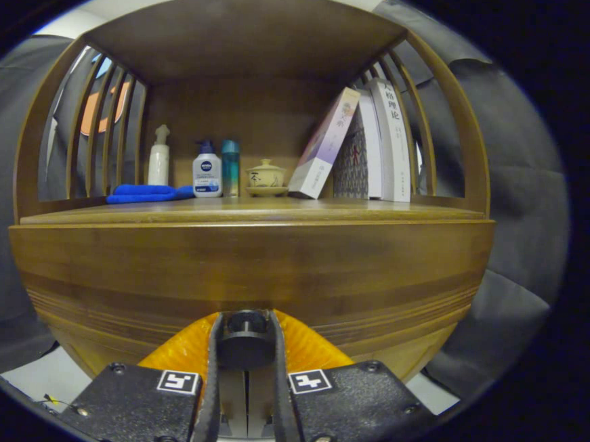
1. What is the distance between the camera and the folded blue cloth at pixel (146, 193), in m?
0.300 m.
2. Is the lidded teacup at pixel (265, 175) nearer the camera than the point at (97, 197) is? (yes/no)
No.
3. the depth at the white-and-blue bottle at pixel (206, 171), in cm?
40.7 cm.
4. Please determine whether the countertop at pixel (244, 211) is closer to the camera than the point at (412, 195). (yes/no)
Yes.
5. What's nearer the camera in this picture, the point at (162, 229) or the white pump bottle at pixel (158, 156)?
The point at (162, 229).
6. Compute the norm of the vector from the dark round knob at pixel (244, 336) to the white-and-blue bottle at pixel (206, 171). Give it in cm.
39.5 cm.
